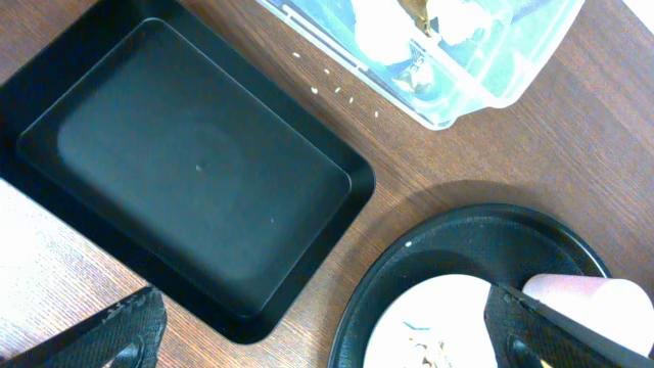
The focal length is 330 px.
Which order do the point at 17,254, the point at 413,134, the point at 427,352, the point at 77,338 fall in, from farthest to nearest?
1. the point at 413,134
2. the point at 427,352
3. the point at 17,254
4. the point at 77,338

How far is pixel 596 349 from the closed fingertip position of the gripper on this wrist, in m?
0.061

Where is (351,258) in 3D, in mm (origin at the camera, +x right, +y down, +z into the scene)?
(23, 73, 329)

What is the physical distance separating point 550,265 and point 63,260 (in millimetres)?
487

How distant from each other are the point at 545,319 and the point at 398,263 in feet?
0.881

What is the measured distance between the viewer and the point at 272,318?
28.7cm

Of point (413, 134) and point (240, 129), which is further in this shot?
point (413, 134)

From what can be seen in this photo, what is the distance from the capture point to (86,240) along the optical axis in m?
0.275

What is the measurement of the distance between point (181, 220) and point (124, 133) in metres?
0.091

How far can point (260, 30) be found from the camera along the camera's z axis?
330 millimetres

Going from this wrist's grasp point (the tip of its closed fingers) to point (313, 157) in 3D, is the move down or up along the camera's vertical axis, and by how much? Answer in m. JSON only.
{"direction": "up", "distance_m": 0.060}

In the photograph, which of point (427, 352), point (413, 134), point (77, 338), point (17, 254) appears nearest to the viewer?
point (77, 338)

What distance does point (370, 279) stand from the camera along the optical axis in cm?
31.4

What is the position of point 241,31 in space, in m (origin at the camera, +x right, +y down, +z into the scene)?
(-0.085, -0.151, 0.325)

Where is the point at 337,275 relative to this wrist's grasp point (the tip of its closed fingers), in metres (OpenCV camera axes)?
(0.010, 0.055, 0.229)

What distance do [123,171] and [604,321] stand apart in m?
0.443

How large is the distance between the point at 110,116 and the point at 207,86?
8.7 cm

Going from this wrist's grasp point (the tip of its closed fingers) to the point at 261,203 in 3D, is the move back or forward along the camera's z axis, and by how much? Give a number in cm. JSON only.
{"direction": "forward", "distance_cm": 21.7}

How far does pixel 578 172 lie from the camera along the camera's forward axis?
1.348 feet

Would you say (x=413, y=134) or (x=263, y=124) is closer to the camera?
(x=263, y=124)

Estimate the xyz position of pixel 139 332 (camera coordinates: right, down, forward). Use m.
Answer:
(-0.047, 0.037, 0.083)

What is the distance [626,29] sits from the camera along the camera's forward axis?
45.9cm

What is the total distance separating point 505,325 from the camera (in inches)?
3.36

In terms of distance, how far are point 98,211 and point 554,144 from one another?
49.6cm

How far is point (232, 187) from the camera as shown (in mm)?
308

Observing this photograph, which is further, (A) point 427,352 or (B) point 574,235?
(B) point 574,235

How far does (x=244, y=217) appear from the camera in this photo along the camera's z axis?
308mm
